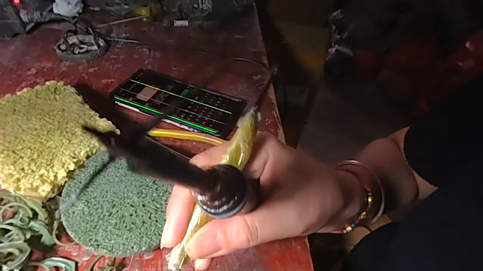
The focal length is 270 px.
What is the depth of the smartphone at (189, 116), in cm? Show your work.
Edges: (120, 84), (237, 121)
Real size parallel to the image plane ~ 16.6 cm
Size in pixels = sqrt((237 - 120)**2 + (121 - 84)**2) = 123 px
Distance from the camera = focal length * real size / size in pixels = 270 * 16.6 / 123 = 36.4 cm
